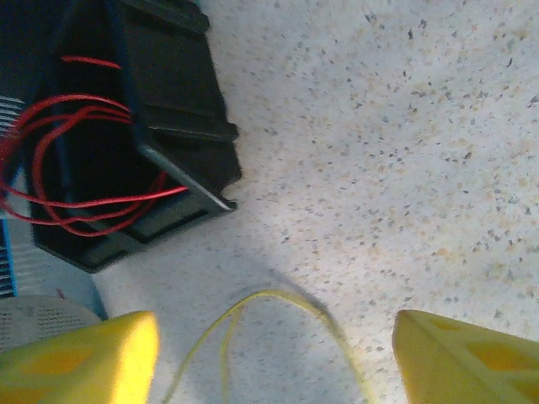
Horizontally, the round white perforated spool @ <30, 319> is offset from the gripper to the left.
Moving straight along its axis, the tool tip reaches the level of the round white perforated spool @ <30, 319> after 7.2 inches.
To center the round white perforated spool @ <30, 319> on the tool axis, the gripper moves 10.0 inches left and 7.3 inches down.
